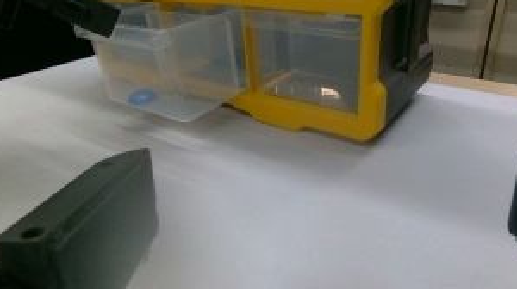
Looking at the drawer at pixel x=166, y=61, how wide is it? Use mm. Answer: 131 mm.
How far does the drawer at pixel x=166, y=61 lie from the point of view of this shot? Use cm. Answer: 29 cm.
